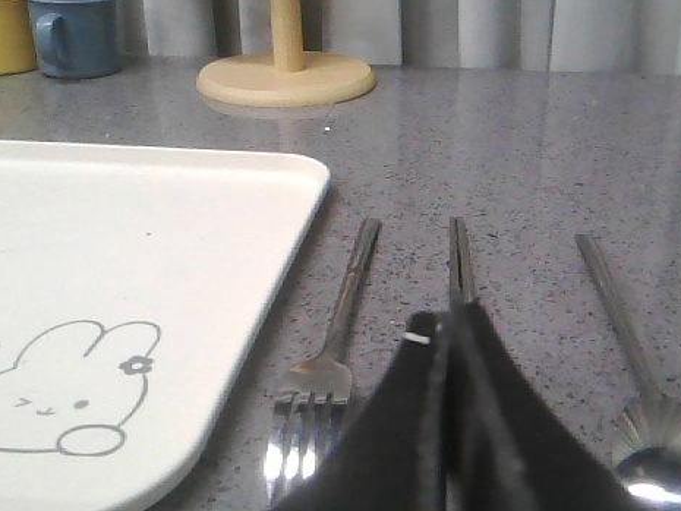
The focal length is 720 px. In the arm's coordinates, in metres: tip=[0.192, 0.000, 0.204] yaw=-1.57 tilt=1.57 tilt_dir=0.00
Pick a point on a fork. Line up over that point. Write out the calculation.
Fork: pixel (325, 368)
Going straight down, the gripper lands: below the picture
Gap right in the picture ≈ -0.048 m
Gap up in the picture ≈ 0.126 m
Picture right, in the arm's axes = (cos(yaw), sin(yaw)) = (cos(-1.57), sin(-1.57)) = (0.001, -1.000)
Picture up, in the arm's axes = (-sin(yaw), cos(yaw)) = (1.000, 0.001)
Move = gap right · picture right + gap up · picture up = -0.048 · (0.001, -1.000) + 0.126 · (1.000, 0.001) = (0.126, 0.048) m
Goal = tip + move = (0.192, 0.000) + (0.126, 0.048) = (0.318, 0.048) m
Distance to move = √(0.126² + 0.048²) = 0.135 m
Already lined up (within 0.02 m)? 0.135 ≥ 0.02, so no
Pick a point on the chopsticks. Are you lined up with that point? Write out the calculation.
Chopsticks: pixel (460, 258)
Going straight down, the gripper lands: below the picture
Gap right in the picture ≈ 0.003 m
Gap up in the picture ≈ 0.209 m
Picture right, in the arm's axes = (cos(yaw), sin(yaw)) = (cos(-1.57), sin(-1.57)) = (0.001, -1.000)
Picture up, in the arm's axes = (-sin(yaw), cos(yaw)) = (1.000, 0.001)
Move = gap right · picture right + gap up · picture up = 0.003 · (0.001, -1.000) + 0.209 · (1.000, 0.001) = (0.209, -0.003) m
Goal = tip + move = (0.192, 0.000) + (0.209, -0.003) = (0.401, -0.003) m
Distance to move = √(0.209² + (-0.003)²) = 0.209 m
Lined up (within 0.02 m)? 0.209 ≥ 0.02, so no
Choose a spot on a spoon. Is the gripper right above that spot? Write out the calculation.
Spoon: pixel (655, 397)
Going straight down, the gripper lands: below the picture
Gap right in the picture ≈ 0.070 m
Gap up in the picture ≈ 0.115 m
Picture right, in the arm's axes = (cos(yaw), sin(yaw)) = (cos(-1.57), sin(-1.57)) = (0.001, -1.000)
Picture up, in the arm's axes = (-sin(yaw), cos(yaw)) = (1.000, 0.001)
Move = gap right · picture right + gap up · picture up = 0.070 · (0.001, -1.000) + 0.115 · (1.000, 0.001) = (0.115, -0.070) m
Goal = tip + move = (0.192, 0.000) + (0.115, -0.070) = (0.307, -0.070) m
Distance to move = √(0.115² + (-0.070)²) = 0.135 m
Lined up (within 0.02 m)? 0.135 ≥ 0.02, so no
